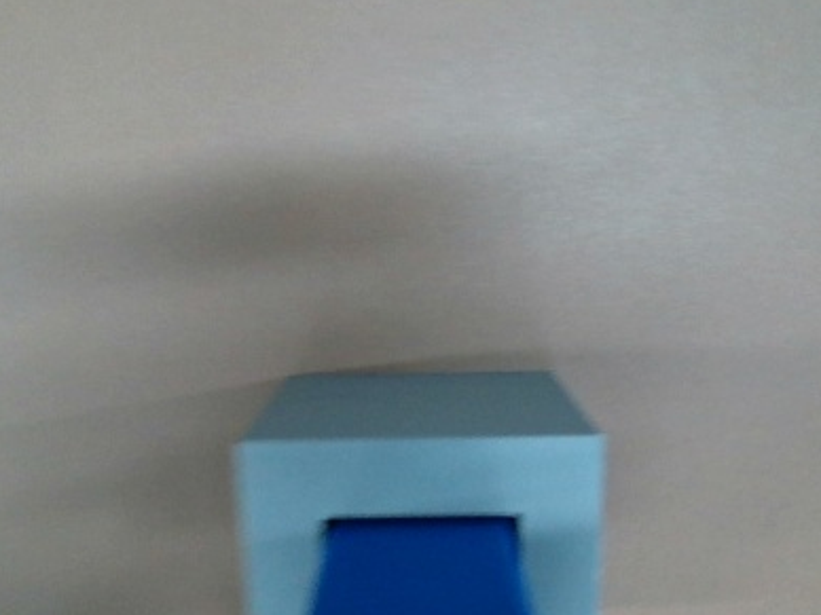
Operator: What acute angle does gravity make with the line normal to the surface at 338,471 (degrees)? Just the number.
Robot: 9
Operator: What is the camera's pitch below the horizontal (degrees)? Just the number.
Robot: 84
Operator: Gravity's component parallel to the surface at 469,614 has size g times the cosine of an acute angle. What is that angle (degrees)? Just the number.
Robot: 3
